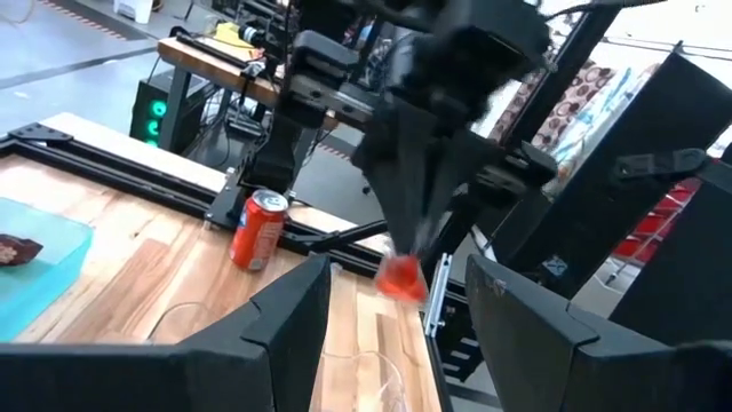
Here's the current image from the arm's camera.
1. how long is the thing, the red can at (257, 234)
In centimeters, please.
13 cm
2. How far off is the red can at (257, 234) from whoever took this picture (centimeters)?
56 cm
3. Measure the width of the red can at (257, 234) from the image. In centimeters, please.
6 cm
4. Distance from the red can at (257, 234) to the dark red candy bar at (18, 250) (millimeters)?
274 mm
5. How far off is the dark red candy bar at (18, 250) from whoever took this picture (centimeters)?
42 cm
